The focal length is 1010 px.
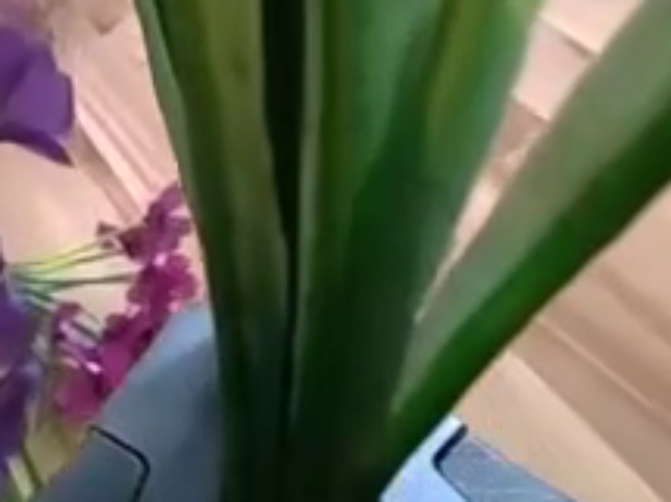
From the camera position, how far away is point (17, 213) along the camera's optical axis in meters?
0.56

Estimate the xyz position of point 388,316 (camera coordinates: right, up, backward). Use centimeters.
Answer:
(0.4, -0.5, -7.7)

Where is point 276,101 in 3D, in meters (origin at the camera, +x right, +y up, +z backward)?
(-0.004, 0.011, -0.071)

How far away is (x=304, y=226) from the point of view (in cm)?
7.4

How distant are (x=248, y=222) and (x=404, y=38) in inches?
0.68

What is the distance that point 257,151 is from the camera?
0.07 meters

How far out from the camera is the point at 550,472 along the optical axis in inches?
15.34

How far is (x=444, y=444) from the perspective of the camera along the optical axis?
77mm

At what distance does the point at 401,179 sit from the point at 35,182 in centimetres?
52.8

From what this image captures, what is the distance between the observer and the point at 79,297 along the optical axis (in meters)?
0.50

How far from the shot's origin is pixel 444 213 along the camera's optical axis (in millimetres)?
77

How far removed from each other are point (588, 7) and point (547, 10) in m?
0.02

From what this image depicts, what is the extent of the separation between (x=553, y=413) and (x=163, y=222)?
18.6 cm

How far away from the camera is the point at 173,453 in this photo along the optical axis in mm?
71

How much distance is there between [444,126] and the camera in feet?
0.24

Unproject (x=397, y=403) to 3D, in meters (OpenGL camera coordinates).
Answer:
(0.004, -0.011, -0.079)
